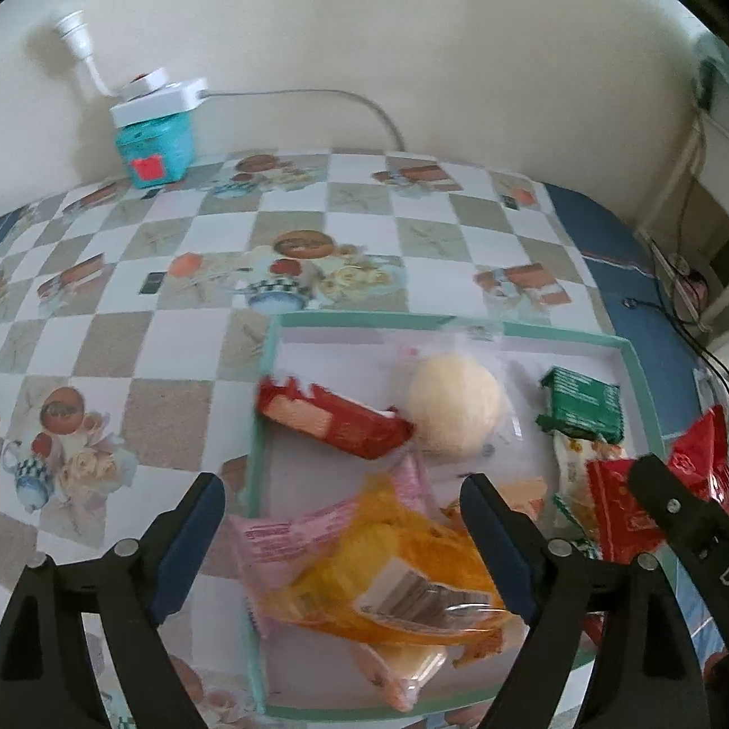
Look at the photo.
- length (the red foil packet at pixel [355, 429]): 7 cm.
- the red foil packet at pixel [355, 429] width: 2 cm.
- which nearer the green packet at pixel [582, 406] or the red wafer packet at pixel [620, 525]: The red wafer packet.
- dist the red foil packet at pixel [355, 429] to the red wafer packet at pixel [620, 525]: 14 cm.
